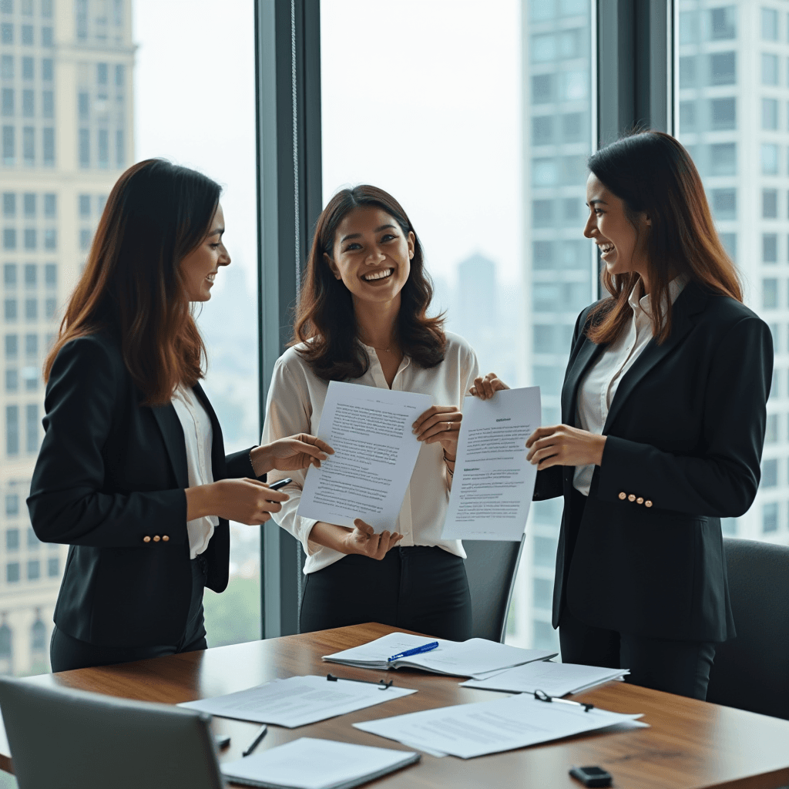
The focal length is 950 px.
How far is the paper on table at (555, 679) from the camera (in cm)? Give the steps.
Opposite edges: (461, 685), (628, 672)
Real size across the line of sight ≈ 32.6 cm
Size in pixels = √((628 − 461)² + (685 − 672)²) = 168 px
Depth = focal length × real size ÷ size in pixels = 950 × 32.6 ÷ 168 = 184.3 cm
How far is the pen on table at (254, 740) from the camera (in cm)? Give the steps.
Opposite edges: (267, 725), (243, 756)
Real size across the line of sight ≈ 6.3 cm
Size in pixels = √((267 − 243)² + (756 − 725)²) = 39 px
Depth = focal length × real size ÷ size in pixels = 950 × 6.3 ÷ 39 = 153.5 cm
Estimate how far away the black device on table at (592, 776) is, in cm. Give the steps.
Opposite edges: (569, 774), (610, 774)
Real size across the line of sight ≈ 5.9 cm
Size in pixels = 610 − 569 = 41 px
Depth = focal length × real size ÷ size in pixels = 950 × 5.9 ÷ 41 = 136.7 cm
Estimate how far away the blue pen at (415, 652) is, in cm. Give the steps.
Opposite edges: (387, 660), (438, 644)
Real size across the line of sight ≈ 11.4 cm
Size in pixels = √((438 − 387)² + (660 − 644)²) = 53 px
Depth = focal length × real size ÷ size in pixels = 950 × 11.4 ÷ 53 = 204.3 cm
